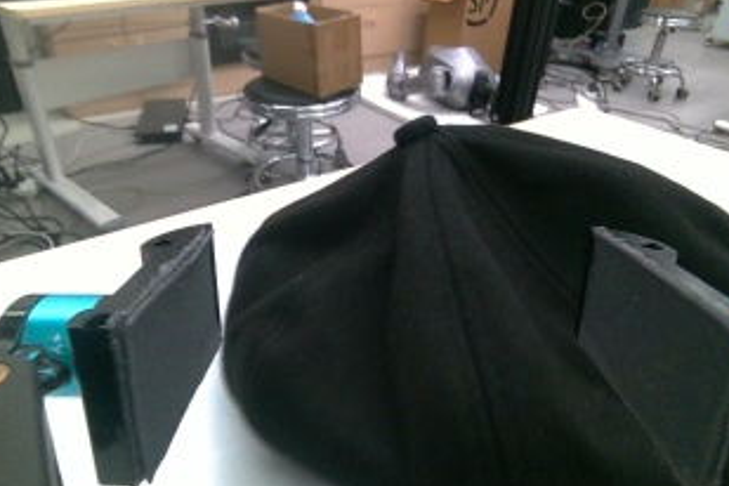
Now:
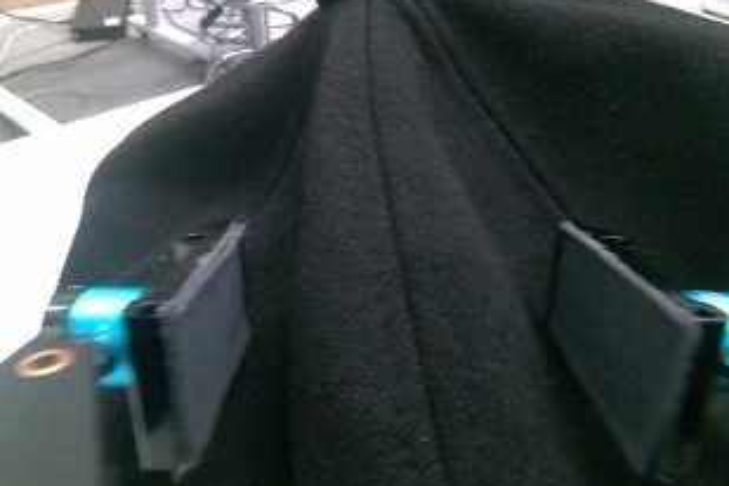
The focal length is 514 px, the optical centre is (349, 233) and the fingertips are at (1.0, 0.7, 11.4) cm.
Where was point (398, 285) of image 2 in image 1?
[454, 302]
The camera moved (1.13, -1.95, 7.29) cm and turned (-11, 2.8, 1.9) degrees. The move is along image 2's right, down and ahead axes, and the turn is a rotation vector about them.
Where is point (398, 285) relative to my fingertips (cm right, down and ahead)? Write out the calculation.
In image 1: (454, 302)
Lens distortion: small
With the camera's turn undone = (454, 302) rotated by (11, -2.8, -1.9) degrees = (428, 200)
Parallax in y = 200 - 285 = -85 px
Pixels from centre = 200 - 233 = -33 px
Depth = (focal length * move down - pixels from centre * move ahead) / parallax = (514 * (-1.95) - (-33) * 7.29) / (-85) = (-1002.3 - (-240.57)) / (-85) = -761.73 / (-85) = 9.0 cm
Right of the camera = (x - centre x) * depth / focal length = (398 - 349) * 9.0 / 514 = 0.9 cm
Down from the camera = (y - centre y) * depth / focal length = (285 - 233) * 9.0 / 514 = 0.9 cm
From the fingertips = (right, down, depth) - fingertips = (0.9, 0.9, 9.0) - (1.0, 0.7, 11.4) = (-0.1, 0.2, -2.4) cm
Between the fingers? yes
